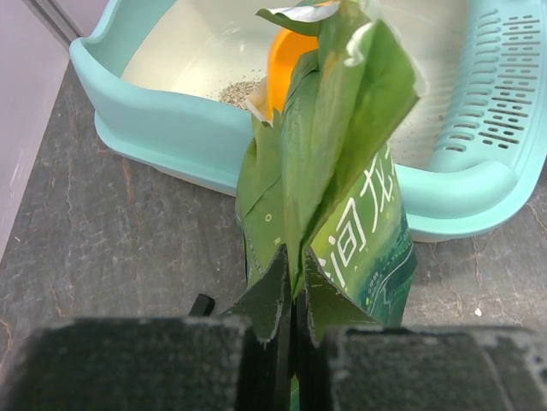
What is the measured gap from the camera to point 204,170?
361mm

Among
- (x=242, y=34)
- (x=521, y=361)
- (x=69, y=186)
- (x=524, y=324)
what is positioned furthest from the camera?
(x=242, y=34)

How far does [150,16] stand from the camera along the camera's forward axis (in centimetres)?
47.3

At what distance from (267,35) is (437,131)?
0.974 feet

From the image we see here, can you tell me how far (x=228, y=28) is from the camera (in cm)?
57.0

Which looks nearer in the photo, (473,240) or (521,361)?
(521,361)

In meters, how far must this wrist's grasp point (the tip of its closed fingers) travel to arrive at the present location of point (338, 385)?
0.116

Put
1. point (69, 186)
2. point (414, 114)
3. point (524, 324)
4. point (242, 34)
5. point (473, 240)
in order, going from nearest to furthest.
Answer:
1. point (524, 324)
2. point (473, 240)
3. point (414, 114)
4. point (69, 186)
5. point (242, 34)

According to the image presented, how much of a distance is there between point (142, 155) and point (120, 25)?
0.516ft

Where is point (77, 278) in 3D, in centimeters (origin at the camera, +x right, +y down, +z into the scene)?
(-23.2, 8.7, 45.3)

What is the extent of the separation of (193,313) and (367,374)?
38.5 centimetres

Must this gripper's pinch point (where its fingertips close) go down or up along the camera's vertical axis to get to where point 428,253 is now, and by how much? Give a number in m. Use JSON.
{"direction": "down", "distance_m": 0.031}

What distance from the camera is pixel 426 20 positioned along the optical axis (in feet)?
1.472

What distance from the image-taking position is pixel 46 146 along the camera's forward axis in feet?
1.864

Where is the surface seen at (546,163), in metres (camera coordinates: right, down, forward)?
(0.299, -0.046, 0.380)

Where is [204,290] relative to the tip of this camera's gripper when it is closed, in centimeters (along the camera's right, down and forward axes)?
(-8.4, 7.4, 26.0)

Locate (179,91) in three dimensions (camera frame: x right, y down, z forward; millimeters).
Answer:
(-133, -162, 535)

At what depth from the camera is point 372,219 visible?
0.199 m

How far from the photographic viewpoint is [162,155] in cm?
38.0

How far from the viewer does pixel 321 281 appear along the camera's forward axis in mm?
104

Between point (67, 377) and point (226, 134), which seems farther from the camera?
point (226, 134)

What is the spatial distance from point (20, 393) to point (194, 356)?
0.014 metres

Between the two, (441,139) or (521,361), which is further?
(441,139)

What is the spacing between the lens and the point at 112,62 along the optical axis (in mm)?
424

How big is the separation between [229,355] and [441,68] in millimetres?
520

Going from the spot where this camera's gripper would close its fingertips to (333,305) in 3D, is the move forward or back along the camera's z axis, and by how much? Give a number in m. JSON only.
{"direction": "back", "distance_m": 0.062}

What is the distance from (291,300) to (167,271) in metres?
0.363
